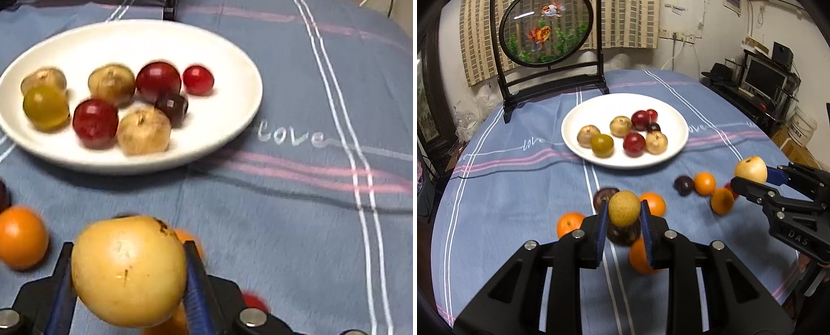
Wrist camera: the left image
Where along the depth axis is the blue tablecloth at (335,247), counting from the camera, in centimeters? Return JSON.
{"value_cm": 23.5}
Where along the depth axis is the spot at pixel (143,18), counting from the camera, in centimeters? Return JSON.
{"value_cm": 51.4}
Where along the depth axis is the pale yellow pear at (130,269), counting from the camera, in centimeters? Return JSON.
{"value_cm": 9.1}
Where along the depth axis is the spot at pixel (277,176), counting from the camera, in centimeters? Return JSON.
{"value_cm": 27.8}
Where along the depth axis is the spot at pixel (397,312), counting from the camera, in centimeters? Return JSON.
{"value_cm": 20.1}
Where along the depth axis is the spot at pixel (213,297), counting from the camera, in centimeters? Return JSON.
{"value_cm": 9.2}
